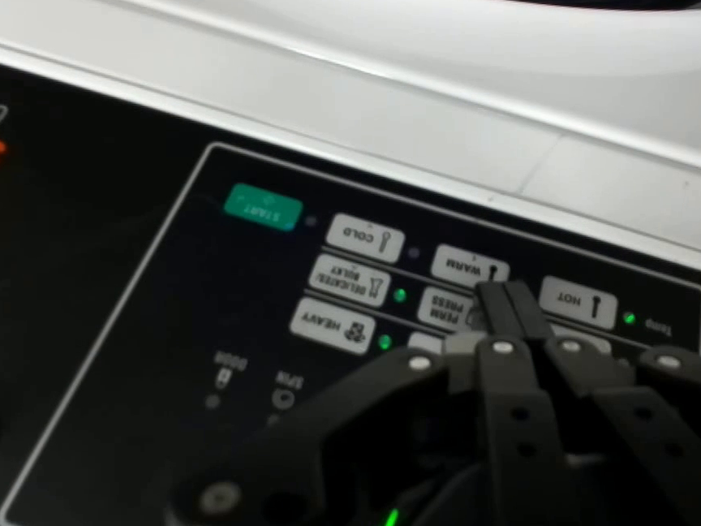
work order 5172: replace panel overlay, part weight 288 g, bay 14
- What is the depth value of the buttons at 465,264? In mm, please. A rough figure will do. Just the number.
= 185
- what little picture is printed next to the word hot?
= a thermometer symbol
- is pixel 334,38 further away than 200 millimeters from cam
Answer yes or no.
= Yes
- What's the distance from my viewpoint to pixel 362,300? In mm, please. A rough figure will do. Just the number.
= 178
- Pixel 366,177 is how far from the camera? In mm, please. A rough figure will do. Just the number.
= 202
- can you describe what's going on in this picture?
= a dark gripper is reaching over a black control panel set in a white appliance, probably a washing machine. the panel looks upside down from here, with pale buttons for temperature and fabric settings and a green one for starting. a few small indicator lights are lit up.
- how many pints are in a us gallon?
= there are 8 pints in a us gallon.
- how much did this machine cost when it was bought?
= i can't tell the price from a photo.
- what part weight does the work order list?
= 288 g
